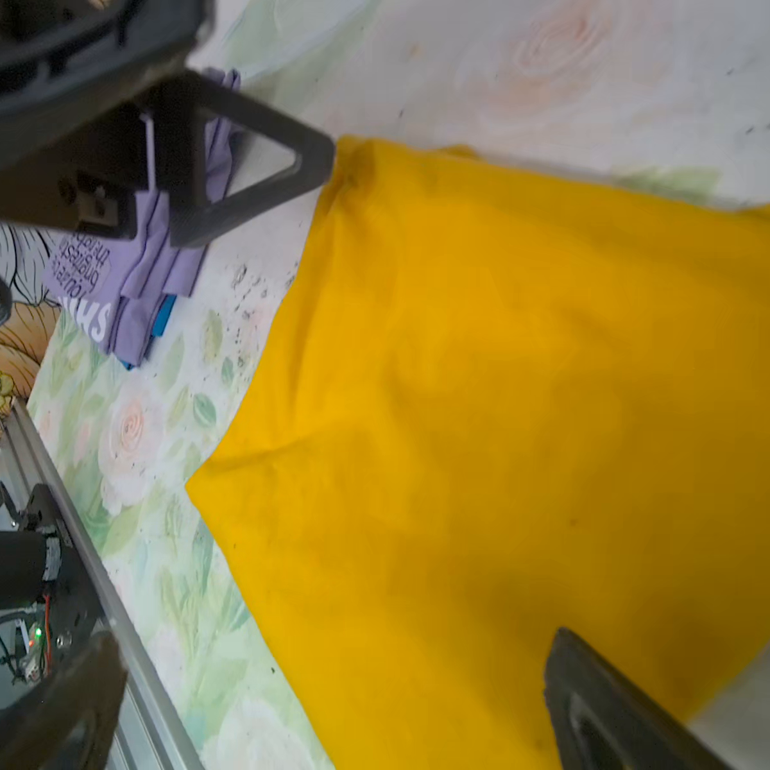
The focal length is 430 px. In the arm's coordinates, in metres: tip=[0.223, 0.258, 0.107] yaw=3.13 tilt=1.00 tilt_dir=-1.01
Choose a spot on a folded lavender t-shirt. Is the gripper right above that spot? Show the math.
Folded lavender t-shirt: at (128, 286)
Going straight down, the gripper lands at: (459, 618)
Error right in the image ≈ -0.246 m
Error up in the image ≈ 0.209 m
Image right, in the arm's axes = (cos(yaw), sin(yaw)) = (cos(3.13), sin(3.13)) = (-1.000, 0.012)
Image up, in the arm's axes = (-sin(yaw), cos(yaw)) = (-0.012, -1.000)
Move = error right × image right + error up × image up = -0.246 × (-1.000, 0.012) + 0.209 × (-0.012, -1.000) = (0.243, -0.212) m
New position = tip + move = (0.223, 0.258) + (0.243, -0.212) = (0.466, 0.046) m
Length of the move = √(0.243² + (-0.212)²) = 0.322 m
Lined up (within 0.02 m)? 0.322 ≥ 0.02, so no
